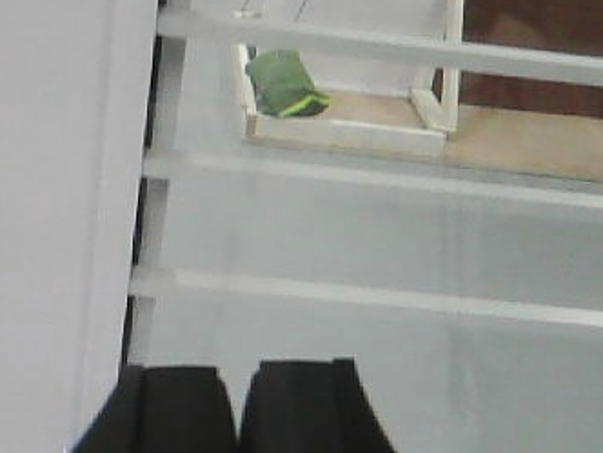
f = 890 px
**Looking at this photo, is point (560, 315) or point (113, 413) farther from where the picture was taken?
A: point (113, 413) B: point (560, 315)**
B: point (560, 315)

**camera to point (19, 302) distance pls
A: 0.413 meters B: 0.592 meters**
A: 0.413 meters

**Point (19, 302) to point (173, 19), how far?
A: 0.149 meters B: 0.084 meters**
A: 0.149 meters

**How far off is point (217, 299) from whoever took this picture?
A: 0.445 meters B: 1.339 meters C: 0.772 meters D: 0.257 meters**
A: 0.445 meters

